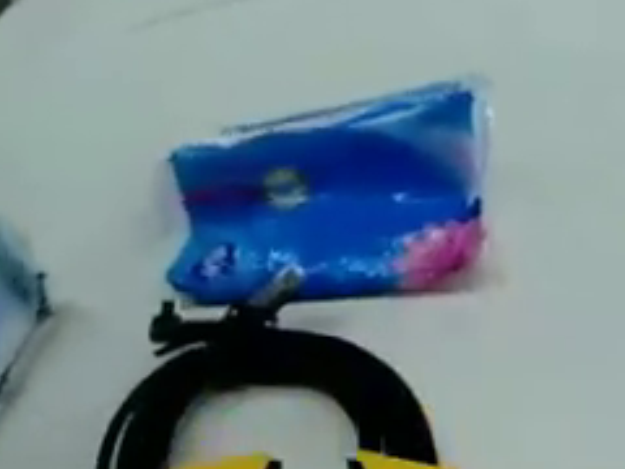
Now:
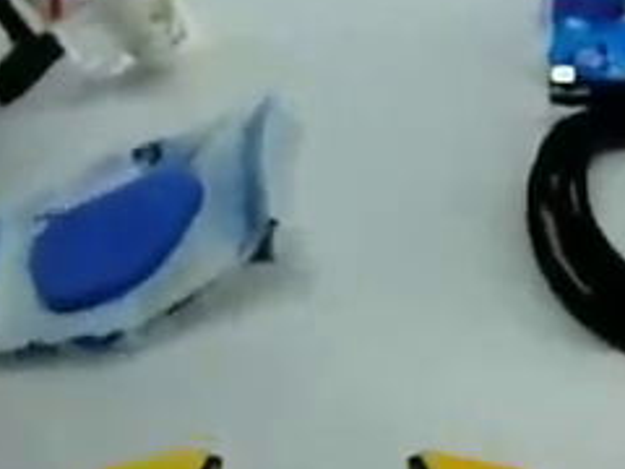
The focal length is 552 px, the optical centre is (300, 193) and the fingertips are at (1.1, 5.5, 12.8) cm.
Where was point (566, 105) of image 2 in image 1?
[164, 346]
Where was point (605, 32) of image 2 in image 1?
[238, 226]
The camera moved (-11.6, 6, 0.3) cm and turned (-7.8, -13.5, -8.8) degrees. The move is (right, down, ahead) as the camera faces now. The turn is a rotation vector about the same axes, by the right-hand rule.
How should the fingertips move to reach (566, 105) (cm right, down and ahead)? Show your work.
Same point in image 1: (164, 346)
Lens distortion: too large to triangulate
Depth by eye ≈ 20.8 cm
Right of the camera ≈ 11.1 cm
Down from the camera ≈ -3.7 cm
Offset = (right, down, depth) − fingertips = (11.1, -3.7, 20.8) − (1.1, 5.5, 12.8) = (10.0, -9.2, 8.0) cm
Is that point where the fingertips would close? no
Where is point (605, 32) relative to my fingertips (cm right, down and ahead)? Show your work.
Same point in image 1: (238, 226)
Lens distortion: too large to triangulate
Depth by eye ≈ 22.7 cm
Right of the camera ≈ 14.6 cm
Down from the camera ≈ -7.7 cm
Offset = (right, down, depth) − fingertips = (14.6, -7.7, 22.7) − (1.1, 5.5, 12.8) = (13.5, -13.2, 9.9) cm
Is that point where the fingertips would close? no
